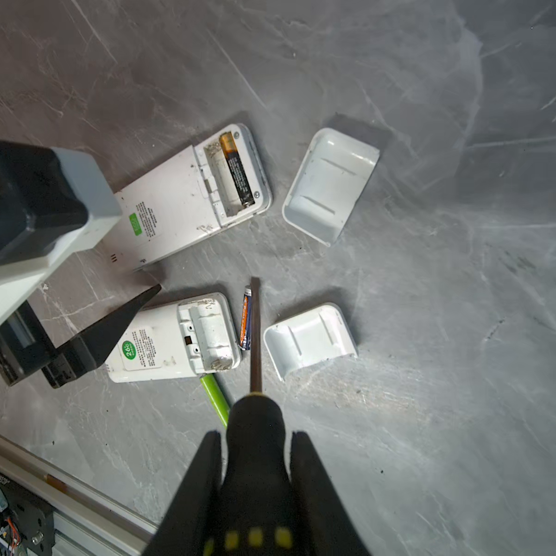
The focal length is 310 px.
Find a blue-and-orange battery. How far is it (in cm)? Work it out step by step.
Location: (246, 302)
Endpoints: (244, 350), (246, 287)
Apparent size = √((246 - 244)² + (350 - 287)²) = 63 px
Actual size ≈ 4.2 cm
Depth = focal length × actual size / apparent size = 310 × 4.2 / 63 = 20.7 cm
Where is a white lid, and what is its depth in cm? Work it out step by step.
Location: (338, 163)
Endpoints: (298, 170), (356, 199)
Apparent size = √((356 - 298)² + (199 - 170)²) = 65 px
Actual size ≈ 3.8 cm
Depth = focal length × actual size / apparent size = 310 × 3.8 / 65 = 18.1 cm
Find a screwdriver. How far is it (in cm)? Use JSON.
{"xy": [255, 518], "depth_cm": 6.3}
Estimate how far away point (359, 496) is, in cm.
21.3
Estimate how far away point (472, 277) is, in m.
0.168
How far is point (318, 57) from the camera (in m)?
0.181
